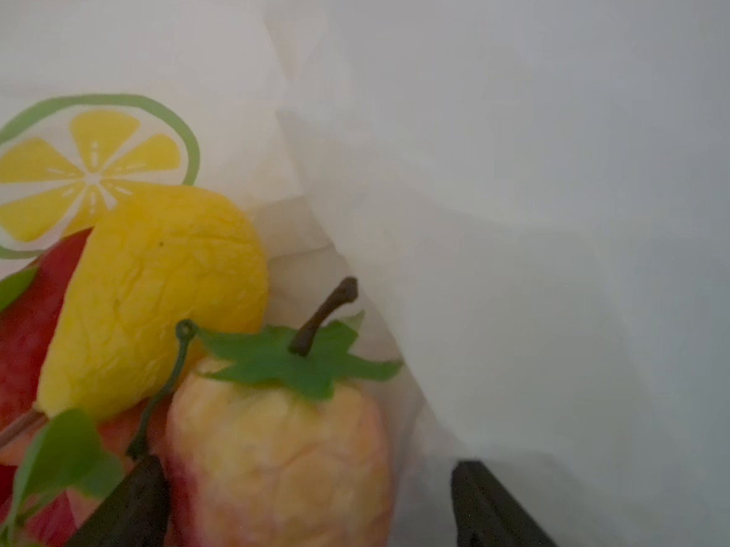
From fingertips to the strawberry near (276, 497), what's the distance? In cm, please. Tell me briefly.
Answer: 1.9 centimeters from the fingertips.
Which one's closer to my fingers, the plastic bag near (569, 140) or the lemon near (153, 300)? Tell me briefly.
Answer: Should be the lemon.
